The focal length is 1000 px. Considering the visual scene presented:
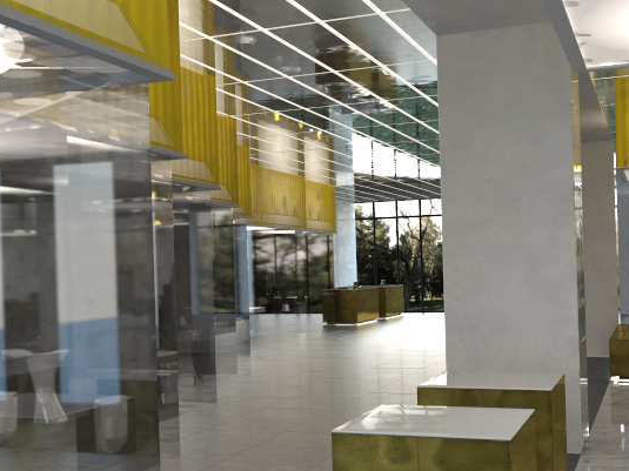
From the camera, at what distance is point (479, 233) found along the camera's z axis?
525 inches

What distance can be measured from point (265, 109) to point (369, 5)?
8.39 metres

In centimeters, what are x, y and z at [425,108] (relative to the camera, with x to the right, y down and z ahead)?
(240, -281, 2314)

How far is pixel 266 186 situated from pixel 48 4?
92.1ft

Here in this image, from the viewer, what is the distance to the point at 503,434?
24.2 ft

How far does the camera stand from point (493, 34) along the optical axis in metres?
13.4

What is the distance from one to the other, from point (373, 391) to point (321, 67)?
6.20 m

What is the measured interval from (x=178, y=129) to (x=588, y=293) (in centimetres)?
1610

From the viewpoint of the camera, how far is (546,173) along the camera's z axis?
43.0 feet

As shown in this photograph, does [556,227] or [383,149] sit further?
[383,149]

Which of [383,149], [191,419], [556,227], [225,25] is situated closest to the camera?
[556,227]

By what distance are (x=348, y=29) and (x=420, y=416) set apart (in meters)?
8.30

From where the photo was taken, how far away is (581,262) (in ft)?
45.6

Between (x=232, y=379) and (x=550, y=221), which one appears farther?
(x=232, y=379)

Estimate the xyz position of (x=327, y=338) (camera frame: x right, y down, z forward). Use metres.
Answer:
(0.37, 3.54, 34.57)

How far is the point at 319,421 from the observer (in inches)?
619

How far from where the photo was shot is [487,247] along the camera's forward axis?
1331 centimetres

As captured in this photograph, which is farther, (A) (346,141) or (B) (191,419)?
(A) (346,141)

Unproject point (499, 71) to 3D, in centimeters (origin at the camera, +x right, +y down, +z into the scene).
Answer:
(229, -207, 1333)

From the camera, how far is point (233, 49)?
638 inches

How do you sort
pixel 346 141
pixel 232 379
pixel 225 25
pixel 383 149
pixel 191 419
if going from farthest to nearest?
pixel 383 149, pixel 346 141, pixel 232 379, pixel 191 419, pixel 225 25

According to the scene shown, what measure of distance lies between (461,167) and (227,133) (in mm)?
10210

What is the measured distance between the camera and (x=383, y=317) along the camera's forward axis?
48.1 metres
